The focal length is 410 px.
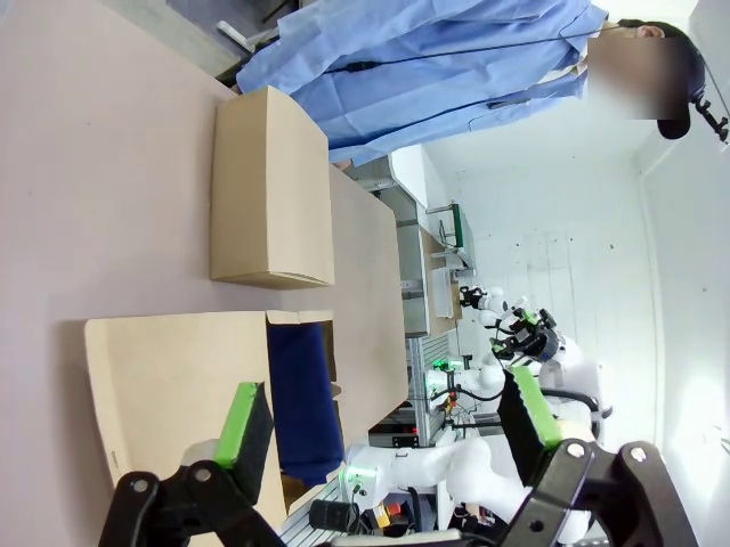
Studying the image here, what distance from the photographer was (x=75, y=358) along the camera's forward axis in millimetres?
292

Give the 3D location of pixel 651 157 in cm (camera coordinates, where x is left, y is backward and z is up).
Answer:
(-257.8, -297.4, 109.5)

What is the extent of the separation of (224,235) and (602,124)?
11.058 ft

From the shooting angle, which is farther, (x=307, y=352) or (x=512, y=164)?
(x=512, y=164)

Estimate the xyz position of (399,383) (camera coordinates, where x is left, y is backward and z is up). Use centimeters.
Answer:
(-9.9, -114.9, -29.5)

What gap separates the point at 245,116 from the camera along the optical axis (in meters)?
0.480

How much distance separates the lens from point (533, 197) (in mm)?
3505

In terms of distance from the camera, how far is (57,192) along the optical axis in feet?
0.935

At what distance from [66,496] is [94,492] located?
31 mm

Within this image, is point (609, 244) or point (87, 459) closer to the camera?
point (87, 459)

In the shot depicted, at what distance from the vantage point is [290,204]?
19.58 inches

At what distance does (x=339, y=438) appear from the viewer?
18.45 inches

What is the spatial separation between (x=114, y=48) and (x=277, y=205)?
269 mm

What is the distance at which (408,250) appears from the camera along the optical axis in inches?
99.83

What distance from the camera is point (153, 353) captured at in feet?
1.044

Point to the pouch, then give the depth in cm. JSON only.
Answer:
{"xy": [299, 399], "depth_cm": 48.6}

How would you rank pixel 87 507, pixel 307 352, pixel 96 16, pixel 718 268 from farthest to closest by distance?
pixel 718 268
pixel 307 352
pixel 96 16
pixel 87 507

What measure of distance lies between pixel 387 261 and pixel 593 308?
9.447 feet

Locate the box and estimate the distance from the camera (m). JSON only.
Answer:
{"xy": [171, 388], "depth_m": 0.326}
